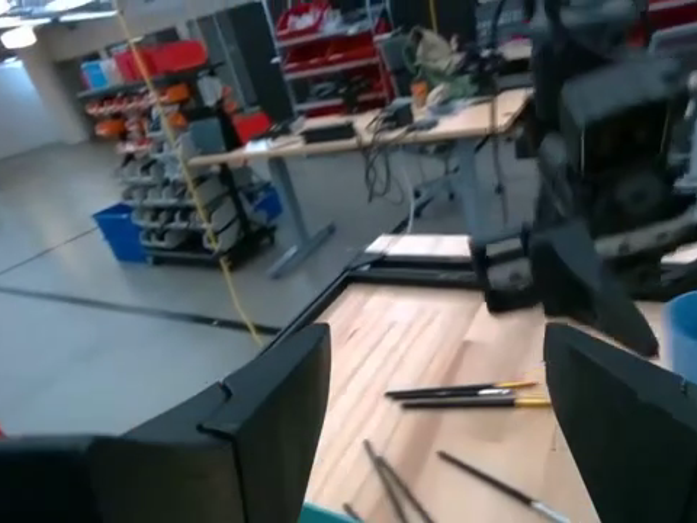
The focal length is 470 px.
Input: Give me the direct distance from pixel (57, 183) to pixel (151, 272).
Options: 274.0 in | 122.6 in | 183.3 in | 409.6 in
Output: 122.6 in
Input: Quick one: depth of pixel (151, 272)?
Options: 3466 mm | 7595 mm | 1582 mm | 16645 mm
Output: 3466 mm
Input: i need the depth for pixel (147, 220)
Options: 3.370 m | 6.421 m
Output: 3.370 m
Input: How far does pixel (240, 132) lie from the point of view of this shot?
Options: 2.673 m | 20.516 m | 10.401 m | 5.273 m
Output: 2.673 m
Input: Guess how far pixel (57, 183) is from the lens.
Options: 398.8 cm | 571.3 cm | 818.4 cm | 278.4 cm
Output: 571.3 cm
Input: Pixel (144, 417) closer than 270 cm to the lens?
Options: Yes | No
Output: Yes
